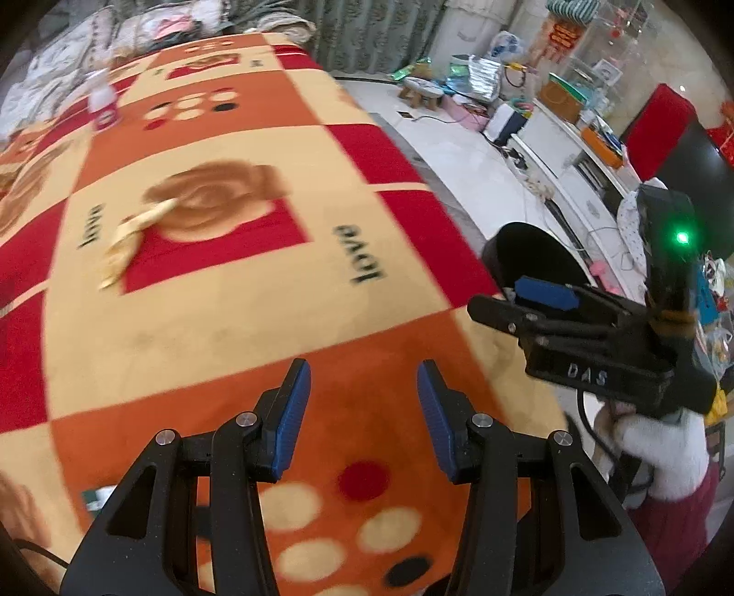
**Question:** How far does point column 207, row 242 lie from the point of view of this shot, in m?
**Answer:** About 0.212 m.

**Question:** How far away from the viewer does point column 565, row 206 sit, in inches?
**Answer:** The depth is 53.2 in.

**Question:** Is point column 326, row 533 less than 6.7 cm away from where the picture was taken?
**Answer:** No

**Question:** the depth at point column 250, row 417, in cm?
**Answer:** Its depth is about 7.7 cm.

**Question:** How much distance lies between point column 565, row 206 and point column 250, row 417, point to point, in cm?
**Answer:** 190.6 cm or so.

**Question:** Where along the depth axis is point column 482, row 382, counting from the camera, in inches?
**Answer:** Estimated at 8.3 in.

